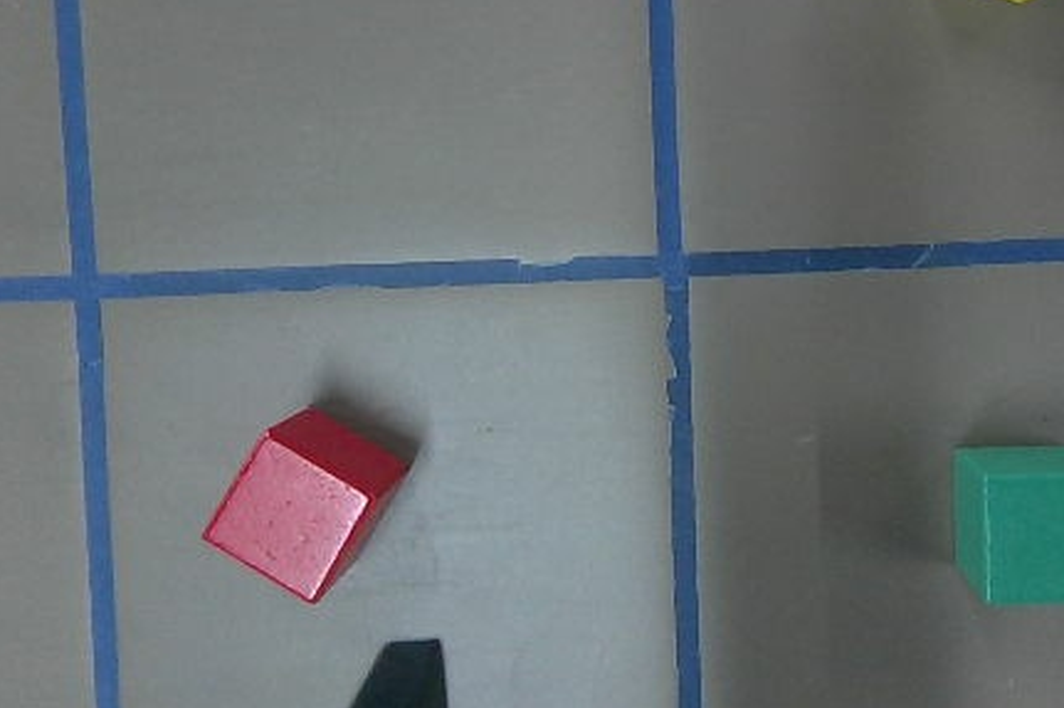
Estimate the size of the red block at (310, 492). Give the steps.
True size ≈ 6.2 cm
Edges: (261, 574), (348, 430)
Size in the image = √((348 − 261)² + (574 − 430)²) = 168 px
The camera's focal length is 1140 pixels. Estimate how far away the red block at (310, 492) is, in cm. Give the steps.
Distance from the camera = focal length × true size / size in the image = 1140 × 6.2 / 168 = 42.1 cm
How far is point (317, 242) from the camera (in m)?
0.465
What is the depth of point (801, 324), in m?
0.469
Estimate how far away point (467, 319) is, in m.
0.467
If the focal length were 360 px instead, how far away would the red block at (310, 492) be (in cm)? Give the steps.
Distance from the camera = focal length × true size / size in the image = 360 × 6.2 / 168 = 13.3 cm
